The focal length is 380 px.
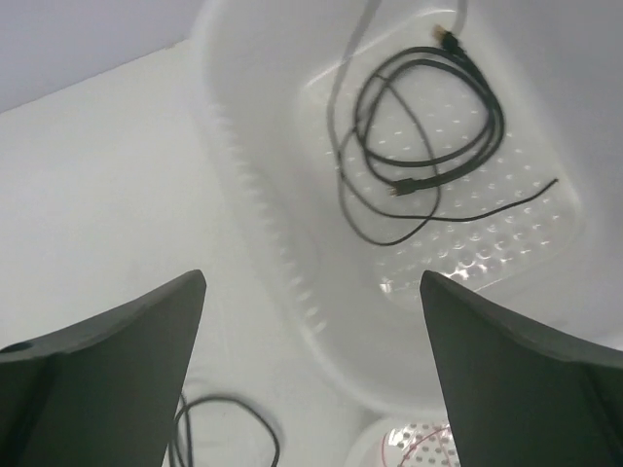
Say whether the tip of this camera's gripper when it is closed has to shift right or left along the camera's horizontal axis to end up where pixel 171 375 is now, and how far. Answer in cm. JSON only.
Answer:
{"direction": "left", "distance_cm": 4.2}

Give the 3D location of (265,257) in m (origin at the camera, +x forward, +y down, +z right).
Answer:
(0.265, 0.013, -0.033)

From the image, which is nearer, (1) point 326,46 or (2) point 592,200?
(2) point 592,200

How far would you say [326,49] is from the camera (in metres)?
0.385

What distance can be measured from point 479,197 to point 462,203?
1.6 centimetres

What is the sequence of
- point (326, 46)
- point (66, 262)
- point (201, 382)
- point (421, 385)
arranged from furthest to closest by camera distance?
point (66, 262)
point (201, 382)
point (326, 46)
point (421, 385)

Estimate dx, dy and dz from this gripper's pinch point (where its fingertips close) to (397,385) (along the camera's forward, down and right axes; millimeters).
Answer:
(103, 81, 58)

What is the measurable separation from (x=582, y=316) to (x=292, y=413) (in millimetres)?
300

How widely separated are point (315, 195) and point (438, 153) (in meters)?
0.131

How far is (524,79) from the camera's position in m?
0.350

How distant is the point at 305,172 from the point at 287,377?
0.732 ft

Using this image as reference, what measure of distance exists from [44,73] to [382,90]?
0.413 metres

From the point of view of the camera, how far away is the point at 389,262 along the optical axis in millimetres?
385

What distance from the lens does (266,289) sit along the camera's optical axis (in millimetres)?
420

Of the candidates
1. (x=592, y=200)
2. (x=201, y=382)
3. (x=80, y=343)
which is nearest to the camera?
(x=80, y=343)

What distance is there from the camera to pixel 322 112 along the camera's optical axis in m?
0.407

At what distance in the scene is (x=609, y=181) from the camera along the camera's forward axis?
30.3 cm

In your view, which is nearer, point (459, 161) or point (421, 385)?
point (421, 385)

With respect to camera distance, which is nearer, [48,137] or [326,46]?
[326,46]

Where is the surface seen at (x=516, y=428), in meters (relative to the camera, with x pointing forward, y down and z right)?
(0.080, 0.041, 0.043)

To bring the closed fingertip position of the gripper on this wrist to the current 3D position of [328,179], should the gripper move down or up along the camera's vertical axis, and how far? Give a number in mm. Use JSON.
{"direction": "up", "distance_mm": 80}

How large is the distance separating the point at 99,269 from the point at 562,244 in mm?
517

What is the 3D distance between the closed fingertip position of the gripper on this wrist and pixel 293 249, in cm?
13.4

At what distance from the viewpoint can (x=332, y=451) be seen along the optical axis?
0.396 metres

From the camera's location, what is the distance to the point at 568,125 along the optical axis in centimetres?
32.8

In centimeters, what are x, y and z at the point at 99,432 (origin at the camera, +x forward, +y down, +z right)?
(7.9, 4.1, -4.5)

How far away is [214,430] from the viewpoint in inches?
16.97
